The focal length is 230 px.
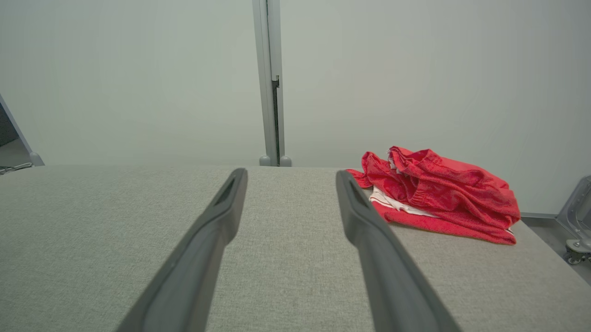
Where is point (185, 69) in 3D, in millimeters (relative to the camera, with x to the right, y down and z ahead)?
(-319, -274, 666)

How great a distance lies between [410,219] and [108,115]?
0.953 meters

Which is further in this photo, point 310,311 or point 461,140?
point 461,140

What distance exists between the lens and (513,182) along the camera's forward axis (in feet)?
2.387

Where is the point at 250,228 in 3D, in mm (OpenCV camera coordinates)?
(-57, 90, 303)

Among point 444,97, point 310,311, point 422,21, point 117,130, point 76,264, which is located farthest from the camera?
point 117,130

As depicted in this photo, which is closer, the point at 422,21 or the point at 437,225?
the point at 437,225

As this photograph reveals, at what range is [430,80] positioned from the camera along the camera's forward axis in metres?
0.615

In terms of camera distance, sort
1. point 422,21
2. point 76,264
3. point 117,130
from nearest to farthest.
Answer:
point 76,264, point 422,21, point 117,130

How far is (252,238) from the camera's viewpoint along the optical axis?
0.288 m

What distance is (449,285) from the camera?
23.4 centimetres

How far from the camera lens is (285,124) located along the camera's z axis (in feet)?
2.358

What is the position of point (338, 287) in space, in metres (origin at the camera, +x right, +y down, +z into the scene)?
(0.047, 0.130, 0.232)

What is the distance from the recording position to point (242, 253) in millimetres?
268

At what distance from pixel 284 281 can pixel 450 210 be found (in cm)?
24.0

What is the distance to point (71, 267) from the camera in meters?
0.252

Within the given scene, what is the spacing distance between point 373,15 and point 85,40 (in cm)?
83.1

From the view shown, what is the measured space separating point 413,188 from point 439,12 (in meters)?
0.490

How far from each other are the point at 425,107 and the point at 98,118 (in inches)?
42.29

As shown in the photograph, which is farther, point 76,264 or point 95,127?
point 95,127

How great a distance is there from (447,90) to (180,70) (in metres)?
0.770

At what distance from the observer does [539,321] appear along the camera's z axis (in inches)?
7.79

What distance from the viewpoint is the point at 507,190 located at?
293 mm
